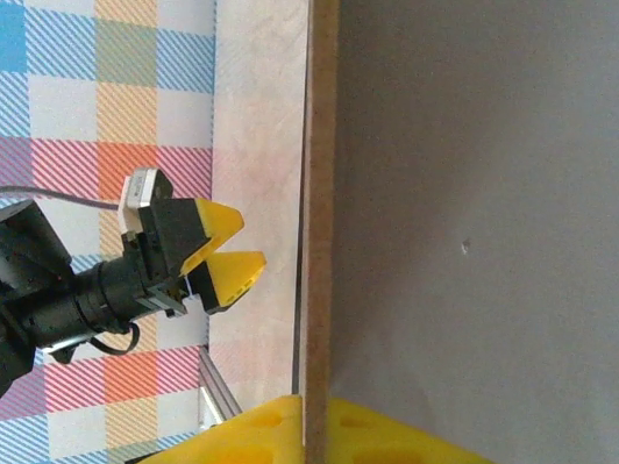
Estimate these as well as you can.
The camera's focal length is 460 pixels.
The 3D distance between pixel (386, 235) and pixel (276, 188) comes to 195 mm.
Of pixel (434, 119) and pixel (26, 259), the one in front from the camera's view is pixel (434, 119).
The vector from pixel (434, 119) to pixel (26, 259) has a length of 311 mm.
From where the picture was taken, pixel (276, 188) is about 471 mm away.
